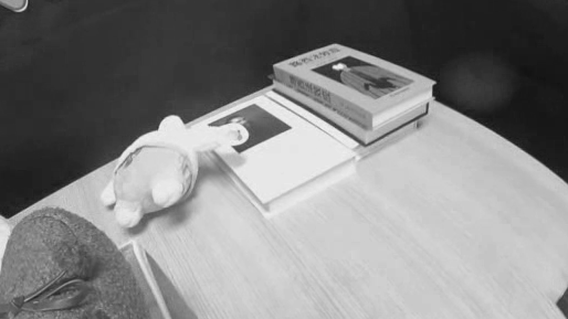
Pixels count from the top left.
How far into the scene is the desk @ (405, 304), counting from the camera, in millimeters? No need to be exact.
approx. 364 millimeters
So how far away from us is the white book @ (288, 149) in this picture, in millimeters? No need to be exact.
approx. 560 millimeters
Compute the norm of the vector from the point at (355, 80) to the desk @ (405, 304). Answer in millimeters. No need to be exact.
approx. 395 millimeters
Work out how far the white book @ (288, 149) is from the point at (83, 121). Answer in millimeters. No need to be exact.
approx. 440 millimeters
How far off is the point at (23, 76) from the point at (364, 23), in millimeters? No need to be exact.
approx. 842 millimeters
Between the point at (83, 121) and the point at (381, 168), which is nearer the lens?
the point at (381, 168)
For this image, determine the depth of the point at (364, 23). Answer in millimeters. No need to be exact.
approx. 928 millimeters
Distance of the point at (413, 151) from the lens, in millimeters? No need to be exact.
approx. 581 millimeters
